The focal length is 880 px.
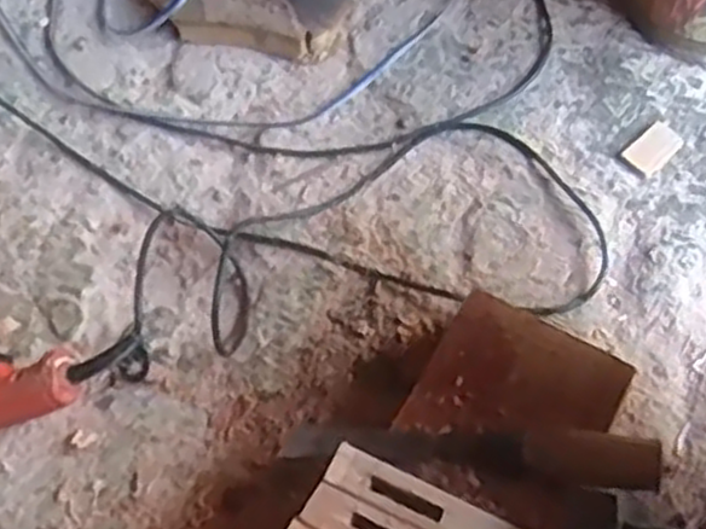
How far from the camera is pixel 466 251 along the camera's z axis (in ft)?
2.69

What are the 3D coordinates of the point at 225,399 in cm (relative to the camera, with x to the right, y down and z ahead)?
(-10.9, 11.8, 81.0)

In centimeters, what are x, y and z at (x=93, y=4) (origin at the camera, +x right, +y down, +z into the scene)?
(-28.5, -29.3, 101.4)

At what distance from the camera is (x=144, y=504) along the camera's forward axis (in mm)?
776

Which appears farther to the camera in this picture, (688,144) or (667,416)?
(688,144)

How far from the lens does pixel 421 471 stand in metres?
0.67

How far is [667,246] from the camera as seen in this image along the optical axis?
780 millimetres

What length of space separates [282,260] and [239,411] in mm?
144

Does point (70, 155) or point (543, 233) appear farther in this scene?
point (70, 155)

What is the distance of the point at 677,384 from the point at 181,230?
1.623 ft

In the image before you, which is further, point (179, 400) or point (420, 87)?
point (420, 87)

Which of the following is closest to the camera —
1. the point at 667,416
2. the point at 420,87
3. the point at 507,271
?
the point at 667,416

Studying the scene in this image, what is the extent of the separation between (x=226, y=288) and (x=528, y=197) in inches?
11.76

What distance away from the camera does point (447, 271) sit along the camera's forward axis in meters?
0.82

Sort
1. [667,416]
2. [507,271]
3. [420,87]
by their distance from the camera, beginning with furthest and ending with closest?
[420,87] → [507,271] → [667,416]

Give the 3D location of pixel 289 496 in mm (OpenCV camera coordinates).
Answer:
(-49, 190, 751)

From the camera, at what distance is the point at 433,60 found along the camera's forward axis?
916 mm

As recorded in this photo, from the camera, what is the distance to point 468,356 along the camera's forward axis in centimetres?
71.2

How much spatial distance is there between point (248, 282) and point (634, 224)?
14.42 inches

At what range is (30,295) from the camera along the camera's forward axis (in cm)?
87.0

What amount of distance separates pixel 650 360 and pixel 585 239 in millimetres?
126

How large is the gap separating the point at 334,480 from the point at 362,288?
0.24 m

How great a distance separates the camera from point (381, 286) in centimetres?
82.0
